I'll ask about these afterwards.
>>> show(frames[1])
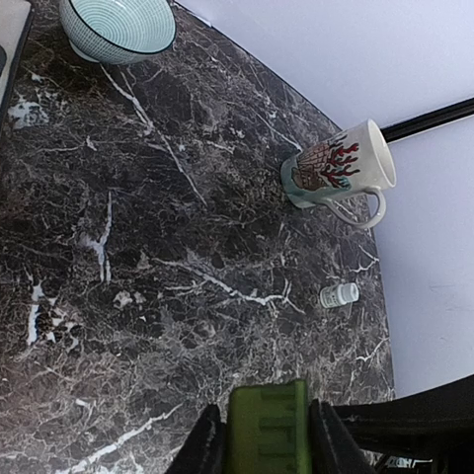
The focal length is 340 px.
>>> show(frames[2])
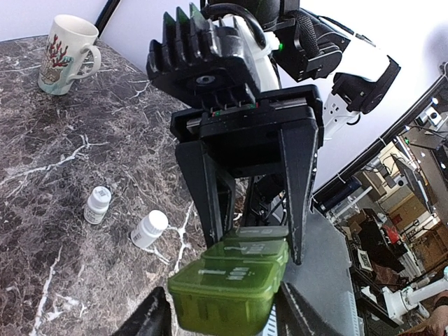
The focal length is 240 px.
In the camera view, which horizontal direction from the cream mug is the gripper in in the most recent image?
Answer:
right
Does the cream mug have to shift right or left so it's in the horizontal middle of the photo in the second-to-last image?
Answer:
left
